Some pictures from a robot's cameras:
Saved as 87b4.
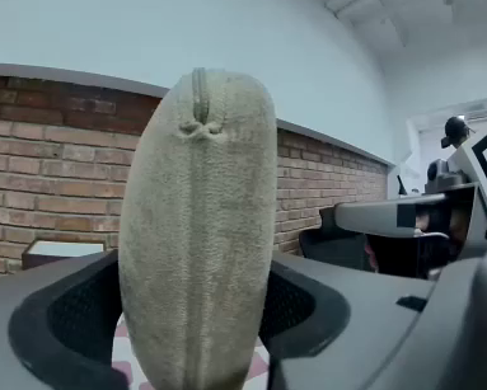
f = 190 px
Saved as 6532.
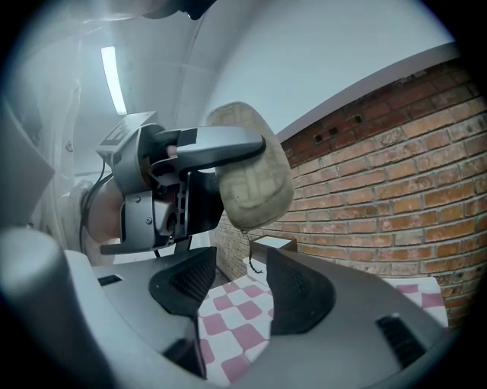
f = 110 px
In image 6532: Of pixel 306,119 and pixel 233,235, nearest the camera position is pixel 306,119.
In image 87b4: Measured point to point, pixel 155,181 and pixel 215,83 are 4.6 cm apart.
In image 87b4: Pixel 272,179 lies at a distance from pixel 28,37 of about 72.4 cm.
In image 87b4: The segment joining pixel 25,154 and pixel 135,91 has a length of 43.4 cm.
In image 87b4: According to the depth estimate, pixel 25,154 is 33.4 cm from the camera.
